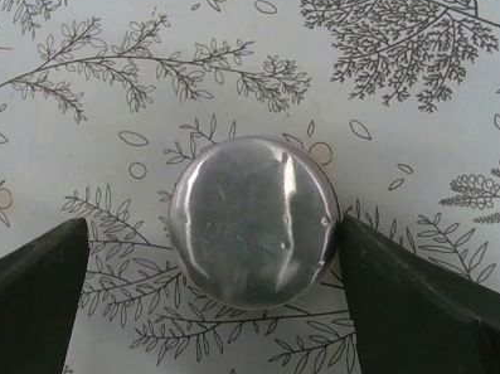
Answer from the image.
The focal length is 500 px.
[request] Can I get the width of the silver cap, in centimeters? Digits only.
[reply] 5.2
